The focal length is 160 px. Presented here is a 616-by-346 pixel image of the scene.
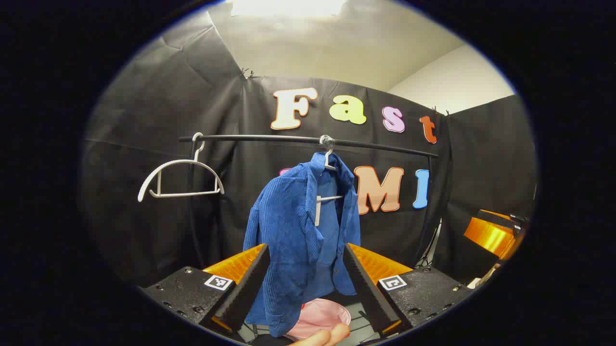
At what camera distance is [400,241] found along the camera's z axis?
0.773 m

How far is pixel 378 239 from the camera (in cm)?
77.2

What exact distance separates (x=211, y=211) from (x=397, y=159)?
3.479 ft

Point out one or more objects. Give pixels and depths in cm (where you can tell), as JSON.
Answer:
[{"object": "pink laundry hamper", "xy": [320, 317]}, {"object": "blue corduroy shirt", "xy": [301, 240], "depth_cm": 27.3}, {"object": "black rail", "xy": [308, 140], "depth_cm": 38.6}, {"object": "empty white hanger", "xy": [180, 180]}]

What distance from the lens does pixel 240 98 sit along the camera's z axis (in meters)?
0.764

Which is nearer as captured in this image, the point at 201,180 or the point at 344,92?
the point at 201,180

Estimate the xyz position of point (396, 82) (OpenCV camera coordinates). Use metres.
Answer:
(1.250, -1.494, 1.507)

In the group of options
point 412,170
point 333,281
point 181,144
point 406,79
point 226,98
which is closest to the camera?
point 181,144

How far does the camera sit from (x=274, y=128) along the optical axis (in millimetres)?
780

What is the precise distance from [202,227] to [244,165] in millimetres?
421

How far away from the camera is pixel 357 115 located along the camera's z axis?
80.6 cm

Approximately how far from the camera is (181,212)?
1.243 ft

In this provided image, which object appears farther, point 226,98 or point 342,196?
point 226,98

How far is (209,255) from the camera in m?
0.568

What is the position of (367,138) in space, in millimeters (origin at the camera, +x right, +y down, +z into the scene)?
(343, -240, 804)

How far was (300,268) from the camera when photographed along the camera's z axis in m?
0.271

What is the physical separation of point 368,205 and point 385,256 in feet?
1.447

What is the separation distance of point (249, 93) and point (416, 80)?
1949 mm
